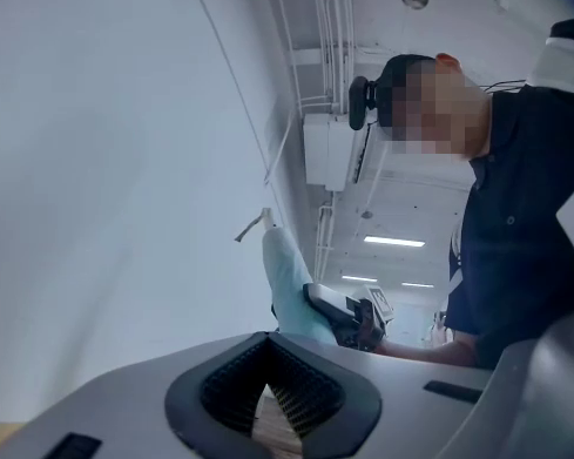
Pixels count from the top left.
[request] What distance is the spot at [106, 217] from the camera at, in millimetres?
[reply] 288 millimetres
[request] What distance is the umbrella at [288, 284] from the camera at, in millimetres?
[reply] 216 millimetres
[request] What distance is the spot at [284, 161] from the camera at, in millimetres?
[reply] 1907 millimetres
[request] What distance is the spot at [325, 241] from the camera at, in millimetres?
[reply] 3557 millimetres
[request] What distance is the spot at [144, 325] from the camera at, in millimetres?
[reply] 382 millimetres
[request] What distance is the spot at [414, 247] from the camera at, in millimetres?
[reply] 4792 millimetres
